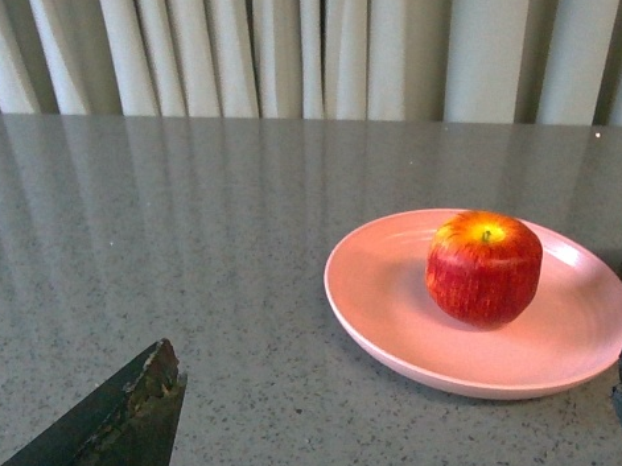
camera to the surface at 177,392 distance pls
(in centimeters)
Roughly 9.8 centimeters.

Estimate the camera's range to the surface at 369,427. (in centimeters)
It's 27.4 centimeters away.

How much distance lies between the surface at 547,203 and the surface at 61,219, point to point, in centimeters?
roughly 46.3 centimeters

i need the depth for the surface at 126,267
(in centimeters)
Roughly 42.0 centimeters.

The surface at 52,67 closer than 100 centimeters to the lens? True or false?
True

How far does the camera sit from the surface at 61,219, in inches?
Estimated at 19.4 inches.

